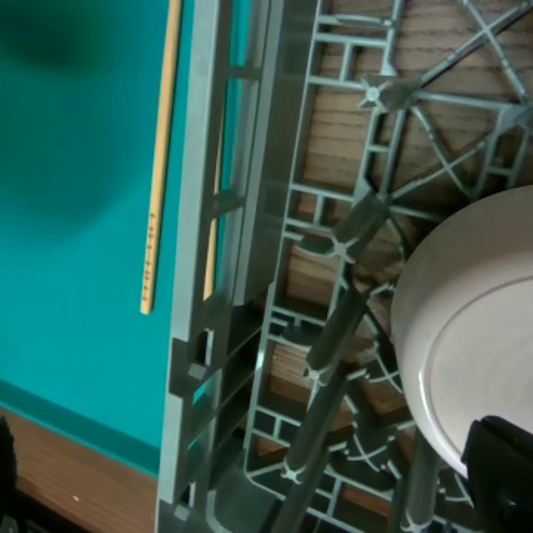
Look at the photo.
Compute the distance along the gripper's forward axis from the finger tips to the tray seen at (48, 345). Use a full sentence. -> Along the tool axis, the tray seen at (48, 345) sits beyond the tool tip by 258 millimetres.
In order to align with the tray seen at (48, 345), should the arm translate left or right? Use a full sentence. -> The tray seen at (48, 345) lies to the gripper's left.
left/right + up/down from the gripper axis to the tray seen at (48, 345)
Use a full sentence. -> To line the gripper up with the tray seen at (48, 345) in its own frame, it should move 159 millimetres left and 153 millimetres down.
